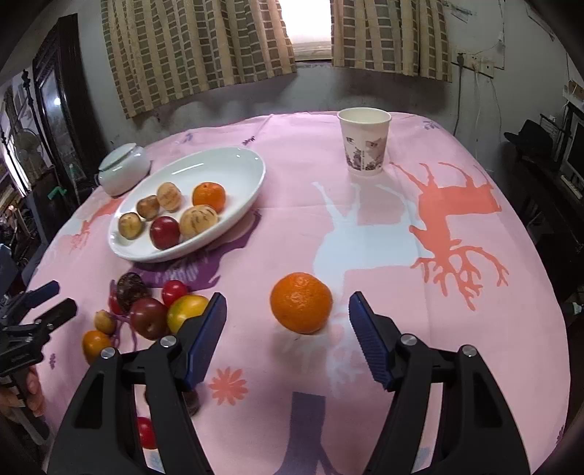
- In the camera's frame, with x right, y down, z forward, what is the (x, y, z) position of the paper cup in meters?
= (0.096, -0.116, 0.255)
